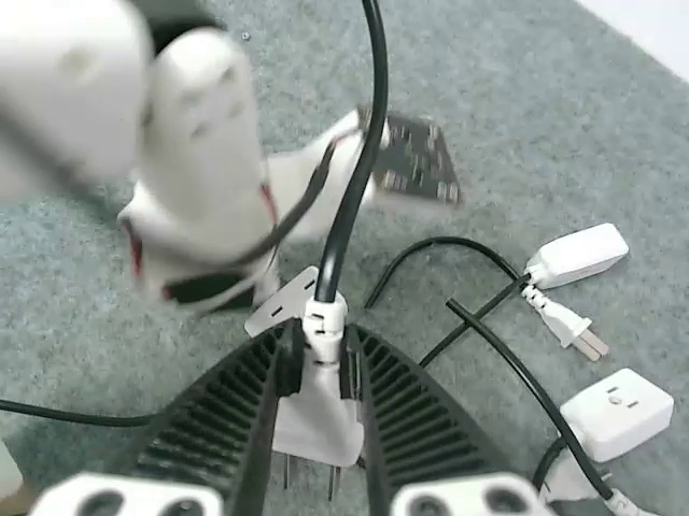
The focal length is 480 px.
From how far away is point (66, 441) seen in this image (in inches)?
9.33

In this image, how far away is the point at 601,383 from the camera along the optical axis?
25.8 centimetres

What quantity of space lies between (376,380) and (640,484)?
0.224 meters

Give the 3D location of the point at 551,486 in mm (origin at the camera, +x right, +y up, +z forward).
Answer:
(96, -111, 238)

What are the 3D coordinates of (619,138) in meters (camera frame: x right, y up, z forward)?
(0.192, 0.088, 0.354)

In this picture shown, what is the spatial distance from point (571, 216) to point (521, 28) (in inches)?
6.84

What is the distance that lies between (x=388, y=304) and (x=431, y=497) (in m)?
0.209

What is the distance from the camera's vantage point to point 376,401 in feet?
0.331

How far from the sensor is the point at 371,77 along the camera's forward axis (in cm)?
35.3

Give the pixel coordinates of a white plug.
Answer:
[317,423]

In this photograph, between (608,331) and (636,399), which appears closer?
(636,399)

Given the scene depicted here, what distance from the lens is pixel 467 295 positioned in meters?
0.290

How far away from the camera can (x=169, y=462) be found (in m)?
0.080

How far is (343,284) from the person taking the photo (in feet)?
0.936

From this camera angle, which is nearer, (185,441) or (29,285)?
(185,441)

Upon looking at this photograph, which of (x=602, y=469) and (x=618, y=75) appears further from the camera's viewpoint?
(x=618, y=75)

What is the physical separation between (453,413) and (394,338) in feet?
0.592

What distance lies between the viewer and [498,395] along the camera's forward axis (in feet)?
0.878
